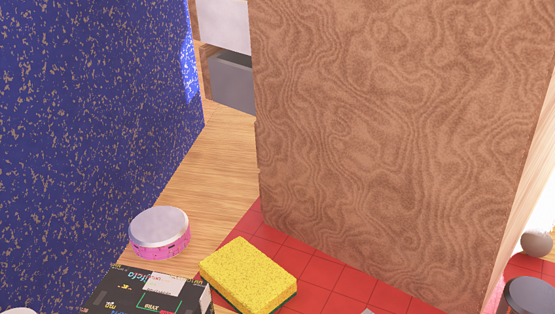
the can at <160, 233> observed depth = 707 millimetres
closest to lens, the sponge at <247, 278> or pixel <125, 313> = pixel <125, 313>
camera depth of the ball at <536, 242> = 667 millimetres
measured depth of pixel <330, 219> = 669 millimetres
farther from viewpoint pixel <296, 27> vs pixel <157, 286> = pixel <296, 27>
